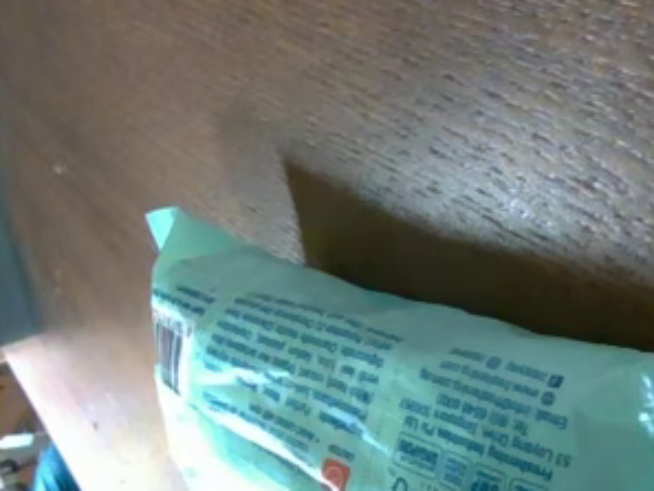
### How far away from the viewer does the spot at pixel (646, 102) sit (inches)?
Estimated at 3.1 in.

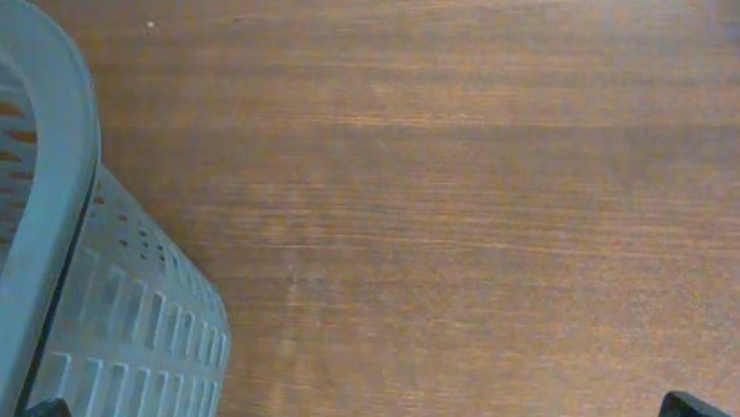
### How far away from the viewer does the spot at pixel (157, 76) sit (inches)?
Estimated at 21.4 in.

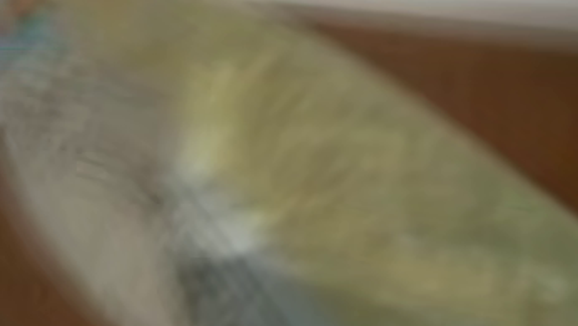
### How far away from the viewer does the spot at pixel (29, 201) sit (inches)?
Estimated at 16.8 in.

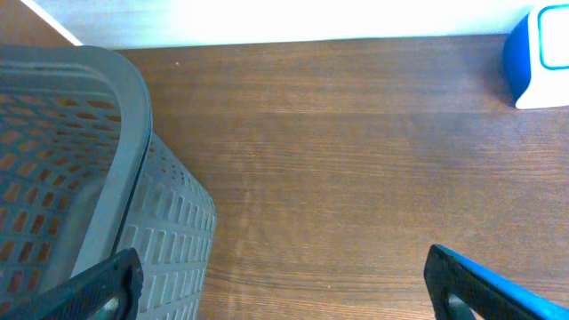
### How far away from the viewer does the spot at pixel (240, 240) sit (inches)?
Estimated at 16.8 in.

